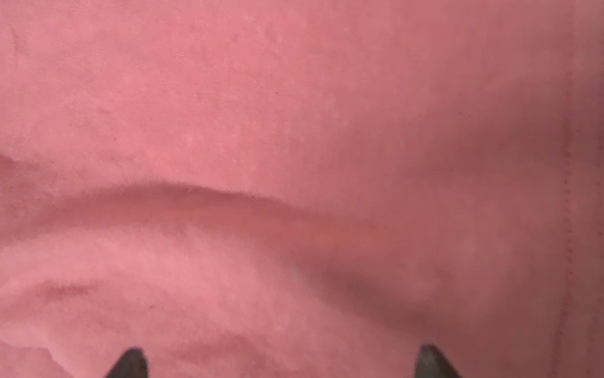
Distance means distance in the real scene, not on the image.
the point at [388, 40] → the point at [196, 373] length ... 10.4 centimetres
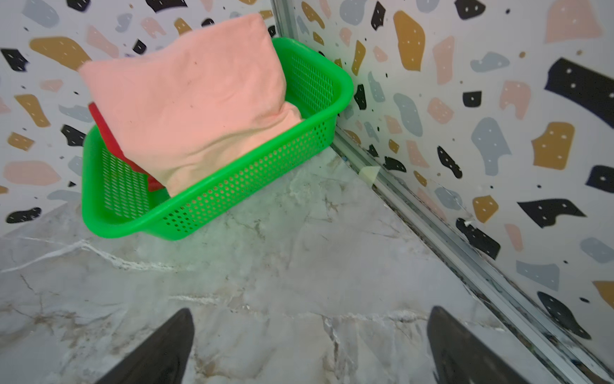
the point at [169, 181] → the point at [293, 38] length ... 33.6 centimetres
